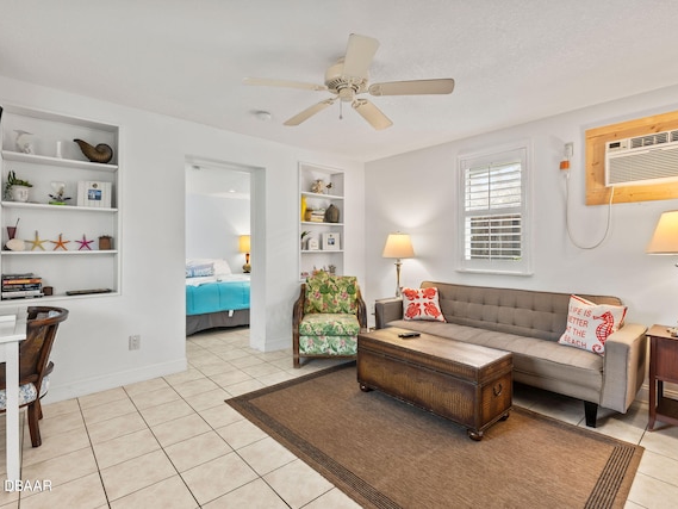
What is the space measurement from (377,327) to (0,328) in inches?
118

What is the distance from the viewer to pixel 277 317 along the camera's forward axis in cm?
421

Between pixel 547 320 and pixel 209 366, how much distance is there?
10.9ft

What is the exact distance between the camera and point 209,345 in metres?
4.38

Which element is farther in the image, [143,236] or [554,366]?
[143,236]

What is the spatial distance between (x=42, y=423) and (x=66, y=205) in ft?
5.43

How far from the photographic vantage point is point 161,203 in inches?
131

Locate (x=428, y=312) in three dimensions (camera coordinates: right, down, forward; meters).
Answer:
(0.95, 0.62, 3.71)

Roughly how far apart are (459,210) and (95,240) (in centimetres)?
372

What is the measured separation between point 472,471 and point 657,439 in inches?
53.9

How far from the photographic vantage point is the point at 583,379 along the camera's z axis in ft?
7.96

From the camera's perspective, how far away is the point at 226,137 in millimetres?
3757

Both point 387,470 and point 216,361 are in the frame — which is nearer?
point 387,470

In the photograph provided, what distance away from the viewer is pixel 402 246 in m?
4.29

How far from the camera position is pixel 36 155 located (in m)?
2.70

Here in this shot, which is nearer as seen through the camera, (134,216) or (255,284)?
(134,216)

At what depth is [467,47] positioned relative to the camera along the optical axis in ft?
7.09

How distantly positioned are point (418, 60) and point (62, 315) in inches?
110

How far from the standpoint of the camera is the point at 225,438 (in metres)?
2.28

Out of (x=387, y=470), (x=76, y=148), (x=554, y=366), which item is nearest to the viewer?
(x=387, y=470)

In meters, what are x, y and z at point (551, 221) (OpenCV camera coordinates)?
(2.03, -0.32, 3.33)

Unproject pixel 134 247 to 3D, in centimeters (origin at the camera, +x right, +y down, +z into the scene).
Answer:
(-188, -7, 317)

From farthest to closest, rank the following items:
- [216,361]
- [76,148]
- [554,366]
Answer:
1. [216,361]
2. [76,148]
3. [554,366]
